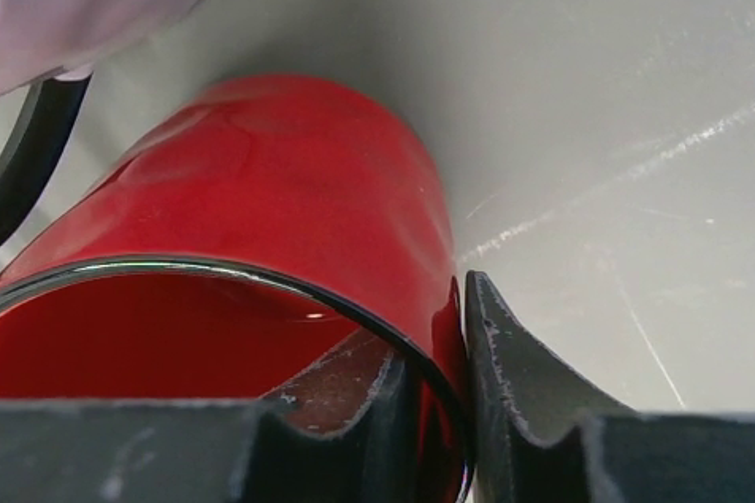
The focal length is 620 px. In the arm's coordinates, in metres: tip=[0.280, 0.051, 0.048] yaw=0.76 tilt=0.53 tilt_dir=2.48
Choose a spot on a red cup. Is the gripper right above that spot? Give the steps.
Red cup: pixel (273, 222)
Going straight down, the gripper lands at: (458, 226)
Error right in the picture: about -0.021 m
Error up in the picture: about 0.035 m
Picture right, in the arm's axes = (cos(yaw), sin(yaw)) = (cos(0.76), sin(0.76)) = (0.725, 0.689)
Picture up, in the arm's axes = (-sin(yaw), cos(yaw)) = (-0.689, 0.725)
Move = error right * picture right + error up * picture up = -0.021 * (0.725, 0.689) + 0.035 * (-0.689, 0.725) = (-0.039, 0.011) m
Goal = tip + move = (0.280, 0.051) + (-0.039, 0.011) = (0.241, 0.062) m
Distance to move = sqrt((-0.039)^2 + 0.011^2) = 0.041 m
Lined up (within 0.02 m)? 0.041 >= 0.02, so no
